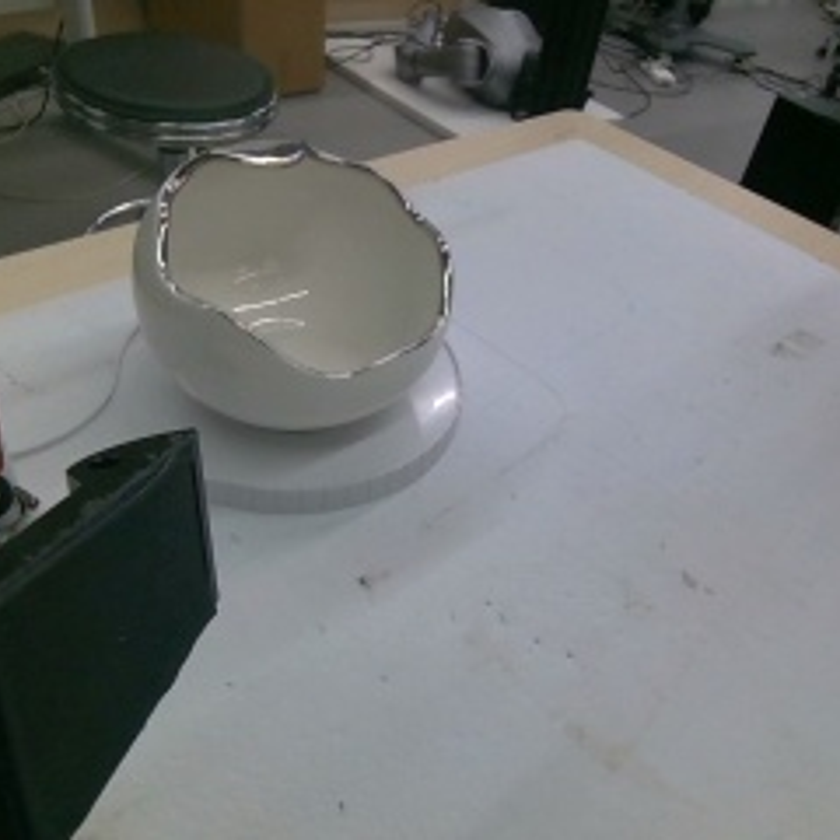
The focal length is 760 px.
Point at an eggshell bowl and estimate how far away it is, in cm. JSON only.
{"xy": [292, 260], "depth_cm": 37.2}
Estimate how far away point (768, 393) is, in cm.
46.8
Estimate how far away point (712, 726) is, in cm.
29.4
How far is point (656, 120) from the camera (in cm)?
279.0
